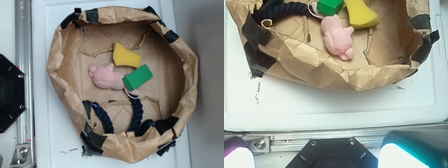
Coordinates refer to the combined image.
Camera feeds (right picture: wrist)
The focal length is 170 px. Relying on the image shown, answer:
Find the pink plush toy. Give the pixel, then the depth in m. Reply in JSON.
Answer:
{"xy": [337, 36], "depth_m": 0.295}

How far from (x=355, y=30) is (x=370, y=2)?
63mm

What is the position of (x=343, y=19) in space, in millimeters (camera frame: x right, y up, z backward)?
(14, 121, -324)

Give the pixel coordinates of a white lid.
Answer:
(335,105)

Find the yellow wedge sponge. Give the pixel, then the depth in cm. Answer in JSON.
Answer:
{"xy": [361, 10], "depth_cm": 31.1}

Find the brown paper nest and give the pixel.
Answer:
[309,64]

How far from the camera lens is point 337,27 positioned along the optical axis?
0.981ft

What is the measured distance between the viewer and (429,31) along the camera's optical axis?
228 mm

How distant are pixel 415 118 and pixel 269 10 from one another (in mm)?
337

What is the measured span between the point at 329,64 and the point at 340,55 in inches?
4.14

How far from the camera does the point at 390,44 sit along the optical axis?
32.7 centimetres

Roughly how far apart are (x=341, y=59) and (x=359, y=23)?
0.07m

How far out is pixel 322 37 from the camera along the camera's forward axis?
0.32m

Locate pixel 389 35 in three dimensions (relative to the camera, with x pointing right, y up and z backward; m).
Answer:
(0.098, 0.089, -0.328)

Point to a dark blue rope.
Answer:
(283,10)

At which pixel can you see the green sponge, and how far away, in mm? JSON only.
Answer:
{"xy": [331, 1], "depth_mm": 305}

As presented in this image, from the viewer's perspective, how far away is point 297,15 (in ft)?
1.03

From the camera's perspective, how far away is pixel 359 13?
0.31 meters

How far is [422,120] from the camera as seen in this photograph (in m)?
0.35

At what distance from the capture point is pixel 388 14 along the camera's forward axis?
0.33 metres
